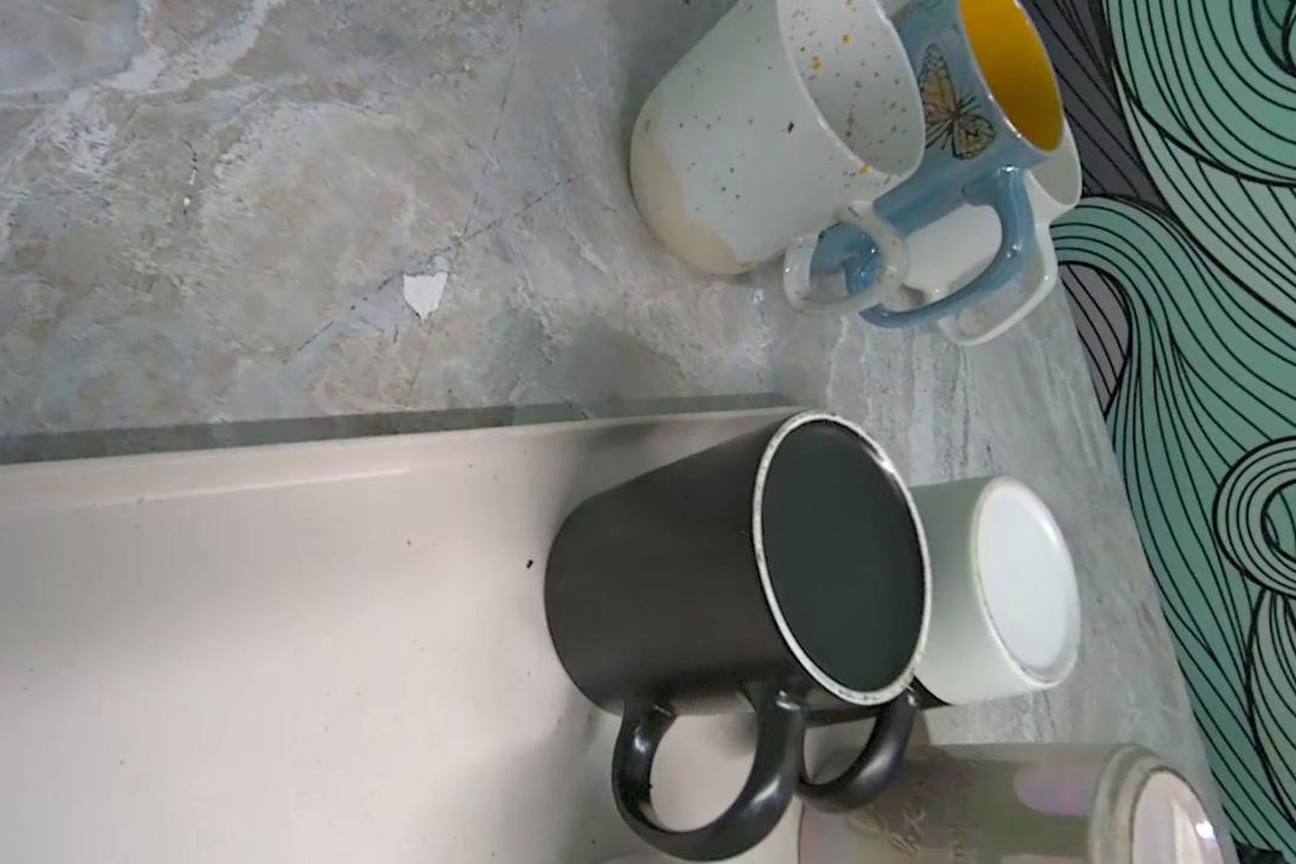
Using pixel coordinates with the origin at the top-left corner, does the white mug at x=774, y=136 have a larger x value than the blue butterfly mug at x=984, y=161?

No.

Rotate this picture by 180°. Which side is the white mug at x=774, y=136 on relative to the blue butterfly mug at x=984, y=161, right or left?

Right.

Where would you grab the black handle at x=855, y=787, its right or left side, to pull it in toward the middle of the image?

Left.

